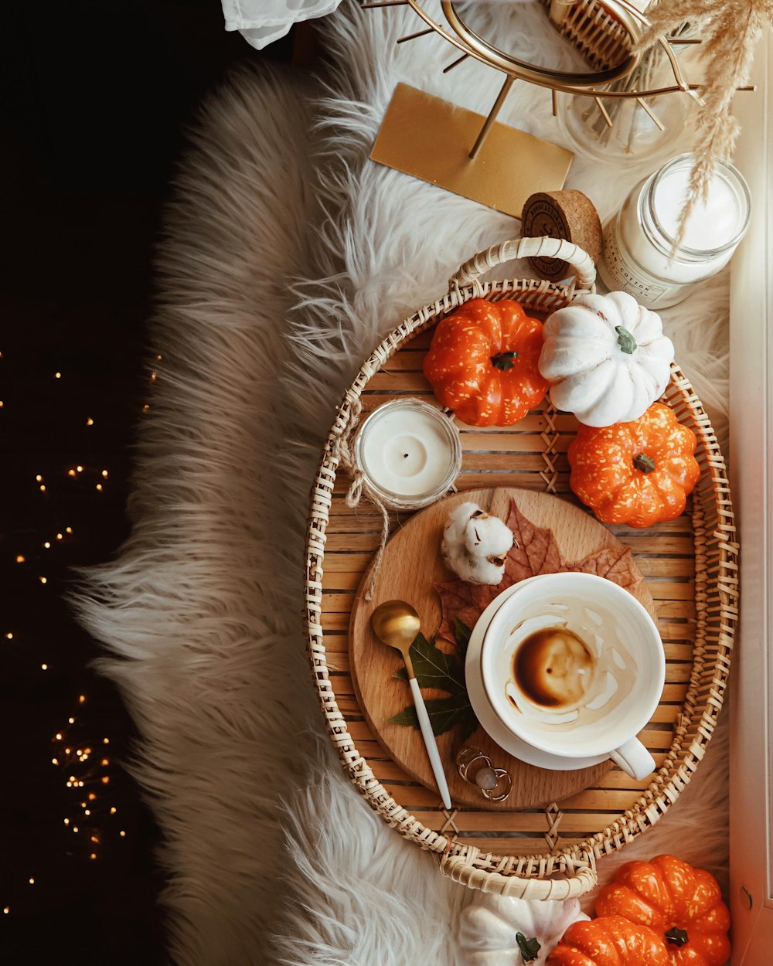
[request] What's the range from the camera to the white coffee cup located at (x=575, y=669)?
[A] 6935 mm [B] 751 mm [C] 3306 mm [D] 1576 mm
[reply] B
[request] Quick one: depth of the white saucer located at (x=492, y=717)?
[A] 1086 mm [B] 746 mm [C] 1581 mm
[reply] B
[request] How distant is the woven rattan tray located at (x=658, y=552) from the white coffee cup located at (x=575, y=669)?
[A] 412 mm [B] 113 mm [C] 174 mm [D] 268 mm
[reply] B
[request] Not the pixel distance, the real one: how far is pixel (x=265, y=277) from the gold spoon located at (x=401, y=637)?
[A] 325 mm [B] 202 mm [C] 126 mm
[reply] A
